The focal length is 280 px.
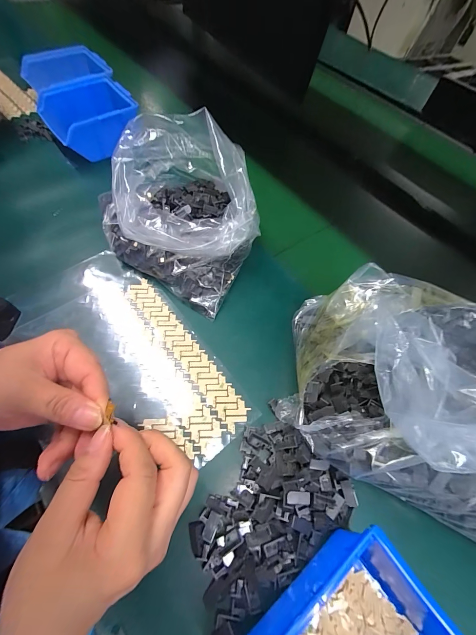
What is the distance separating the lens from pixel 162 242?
320mm

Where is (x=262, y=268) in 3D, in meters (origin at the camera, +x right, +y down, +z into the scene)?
(0.033, -0.067, 0.382)

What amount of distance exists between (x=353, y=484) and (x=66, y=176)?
59.2 centimetres

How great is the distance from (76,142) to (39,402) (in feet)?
1.48

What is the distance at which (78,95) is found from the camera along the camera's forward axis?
48.5cm

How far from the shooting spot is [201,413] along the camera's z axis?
294mm

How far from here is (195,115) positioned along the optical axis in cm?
34.7

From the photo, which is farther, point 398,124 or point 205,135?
point 398,124

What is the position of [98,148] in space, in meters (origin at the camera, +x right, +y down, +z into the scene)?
(-0.234, -0.284, 0.470)

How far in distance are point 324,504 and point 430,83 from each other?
49.00 inches

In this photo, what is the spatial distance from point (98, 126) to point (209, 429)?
490 millimetres

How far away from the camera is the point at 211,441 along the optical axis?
0.28 meters

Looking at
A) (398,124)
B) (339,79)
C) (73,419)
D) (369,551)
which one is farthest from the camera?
(339,79)

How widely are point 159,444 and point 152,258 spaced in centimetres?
24.8

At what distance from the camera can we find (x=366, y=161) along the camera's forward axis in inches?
23.24

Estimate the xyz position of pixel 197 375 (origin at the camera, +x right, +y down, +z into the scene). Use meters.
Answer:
(-0.045, 0.065, 0.312)

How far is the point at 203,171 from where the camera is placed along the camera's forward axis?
39.2 cm

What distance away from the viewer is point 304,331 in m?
0.31

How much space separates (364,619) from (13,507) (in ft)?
1.09

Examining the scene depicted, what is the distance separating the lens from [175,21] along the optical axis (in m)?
0.96

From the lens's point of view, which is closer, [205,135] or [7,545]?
[7,545]

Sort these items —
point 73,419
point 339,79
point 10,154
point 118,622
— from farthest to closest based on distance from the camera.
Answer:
point 339,79, point 10,154, point 118,622, point 73,419

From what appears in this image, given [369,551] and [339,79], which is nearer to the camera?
[369,551]
